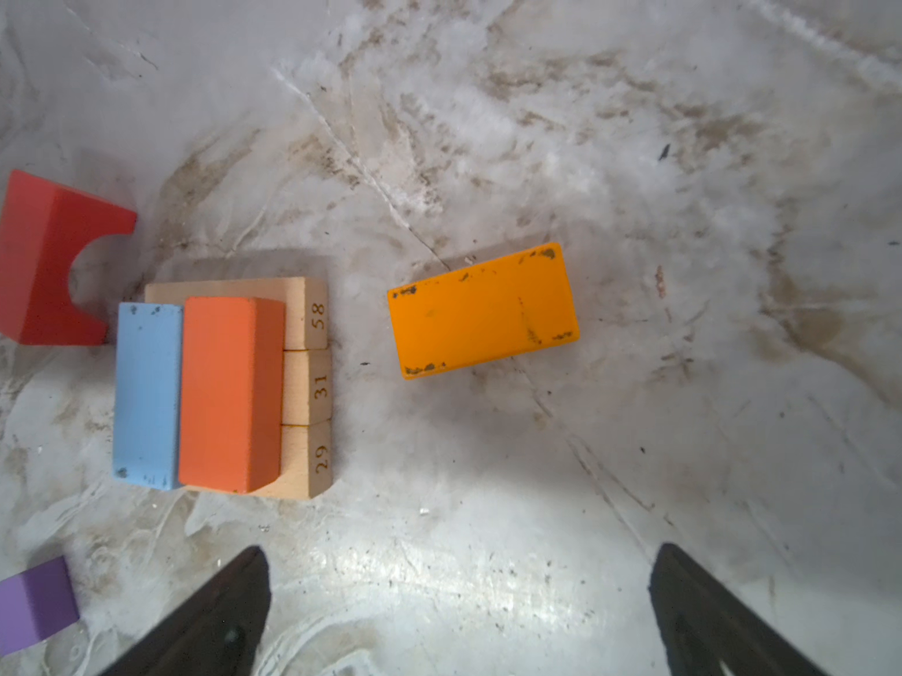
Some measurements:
After the red arched block at pixel x=51, y=220 and the yellow-orange block at pixel x=487, y=311 trade places, the red arched block at pixel x=51, y=220 ends up on which side of where it started in the image, left or right? Answer: Right
Measuring how far the red arched block at pixel x=51, y=220 is from the dark orange block at pixel x=232, y=365, with the tape's end hooked on the dark orange block at pixel x=232, y=365, which way does the tape run across the photo: right or left? Answer: Left
Reading this image like a line of Arabic text, which would you reach first, the dark orange block at pixel x=232, y=365 or the yellow-orange block at pixel x=487, y=311? Answer: The yellow-orange block
Reading the picture downward from its upper edge, which comes last, the red arched block at pixel x=51, y=220 or the dark orange block at pixel x=232, y=365? Answer: The dark orange block
Sliding the light blue block at pixel x=151, y=324 straight sideways out of the frame, which way is the shorter trip, right or left? Answer: Left
